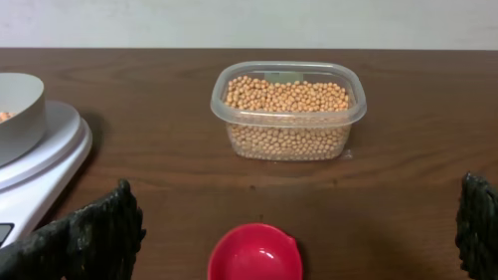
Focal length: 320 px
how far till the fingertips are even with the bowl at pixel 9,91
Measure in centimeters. Approximately 22.6 cm.
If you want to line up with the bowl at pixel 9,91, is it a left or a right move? Left, as far as I can tell.
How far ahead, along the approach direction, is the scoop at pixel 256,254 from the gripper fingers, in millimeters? The scoop at pixel 256,254 is 97 mm ahead.
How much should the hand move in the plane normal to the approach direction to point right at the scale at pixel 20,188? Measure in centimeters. You'd move 23.9 cm to the left and 11.7 cm down.
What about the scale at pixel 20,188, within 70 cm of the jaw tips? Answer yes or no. yes
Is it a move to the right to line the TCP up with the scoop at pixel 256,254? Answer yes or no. no
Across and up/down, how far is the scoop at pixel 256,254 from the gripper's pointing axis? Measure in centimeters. Aligning the claw with the scoop at pixel 256,254 in the gripper frame takes 2.7 cm to the left and 13.2 cm down.
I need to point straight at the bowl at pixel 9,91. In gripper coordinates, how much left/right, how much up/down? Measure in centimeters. The alignment correction needed for the bowl at pixel 9,91 in the end effector's frame is 29.1 cm to the left and 5.7 cm down.
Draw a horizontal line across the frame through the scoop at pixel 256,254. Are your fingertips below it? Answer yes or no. No.
